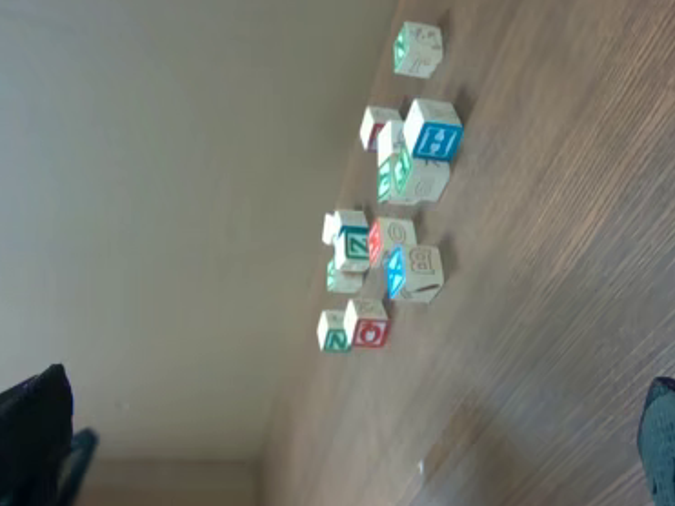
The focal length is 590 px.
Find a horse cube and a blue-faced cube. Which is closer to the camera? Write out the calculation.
Horse cube: pixel (368, 323), depth ≈ 49.5 cm
Blue-faced cube: pixel (432, 128), depth ≈ 39.9 cm
Depths: 39.9 < 49.5
Closer to the camera: blue-faced cube
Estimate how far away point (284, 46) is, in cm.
59.7
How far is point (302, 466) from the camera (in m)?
0.735
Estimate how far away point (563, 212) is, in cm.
28.3
